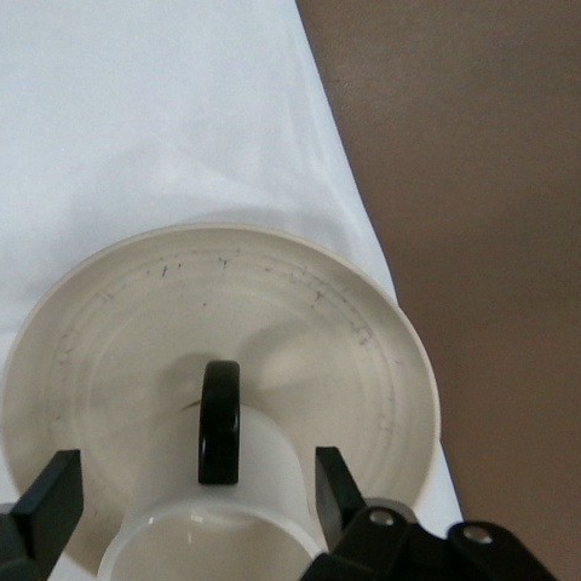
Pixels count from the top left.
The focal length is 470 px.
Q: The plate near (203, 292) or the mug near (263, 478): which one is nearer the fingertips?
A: the mug
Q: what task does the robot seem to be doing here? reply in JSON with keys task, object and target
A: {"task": "placing or picking up a mug", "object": "white mug with black handle", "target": "cream plate"}
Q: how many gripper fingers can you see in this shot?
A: There are two gripper fingers in view.
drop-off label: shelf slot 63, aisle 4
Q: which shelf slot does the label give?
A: The label gives shelf slot 63.
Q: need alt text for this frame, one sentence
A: A wrist-camera view of a white mug with a black handle over a cream plate on a white cloth, with black gripper fingers at the bottom edge.
